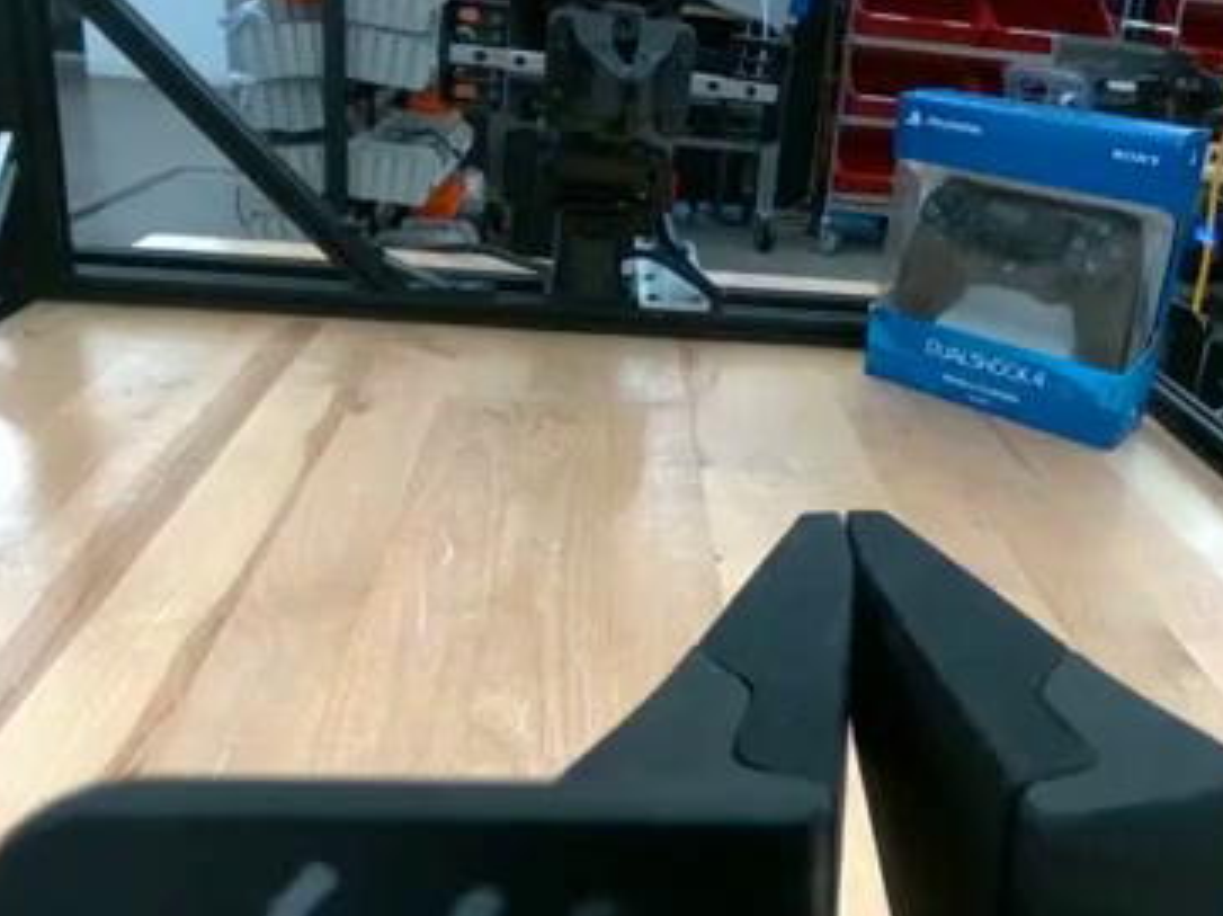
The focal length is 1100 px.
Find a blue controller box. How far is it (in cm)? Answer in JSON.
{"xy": [1045, 194], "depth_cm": 62.3}
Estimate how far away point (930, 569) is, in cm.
9.0
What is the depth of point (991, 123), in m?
0.629
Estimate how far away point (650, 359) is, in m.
0.700
